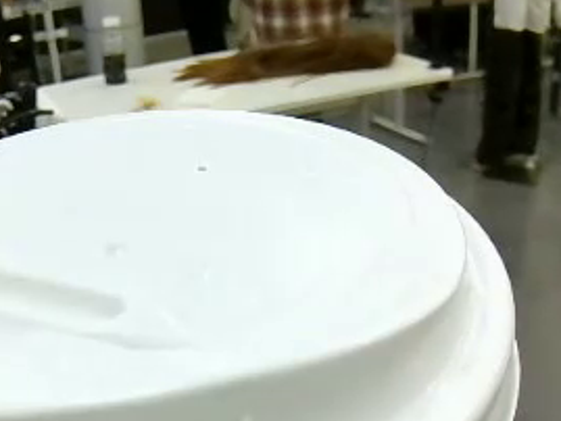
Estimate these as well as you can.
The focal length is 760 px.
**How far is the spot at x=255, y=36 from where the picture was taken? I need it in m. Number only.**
2.59

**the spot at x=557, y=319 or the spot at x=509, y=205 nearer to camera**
spot at x=557, y=319

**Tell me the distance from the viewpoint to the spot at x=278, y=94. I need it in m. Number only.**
1.83

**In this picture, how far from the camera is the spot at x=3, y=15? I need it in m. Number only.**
4.57

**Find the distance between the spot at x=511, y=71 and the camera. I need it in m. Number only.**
3.62

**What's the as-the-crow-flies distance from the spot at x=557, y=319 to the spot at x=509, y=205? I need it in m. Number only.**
1.02

